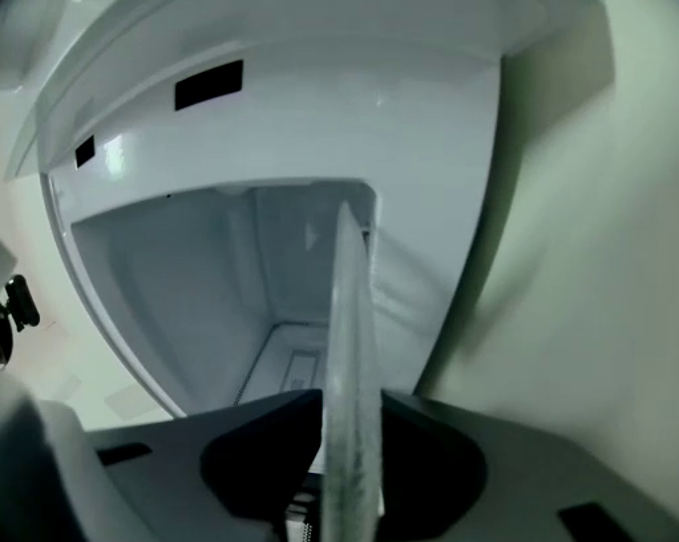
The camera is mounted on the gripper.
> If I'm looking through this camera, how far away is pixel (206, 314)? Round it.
about 21 centimeters
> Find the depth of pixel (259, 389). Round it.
about 28 centimeters
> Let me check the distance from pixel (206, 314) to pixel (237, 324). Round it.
about 8 centimeters
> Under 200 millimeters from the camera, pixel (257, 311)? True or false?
false
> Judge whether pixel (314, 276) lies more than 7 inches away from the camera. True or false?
true
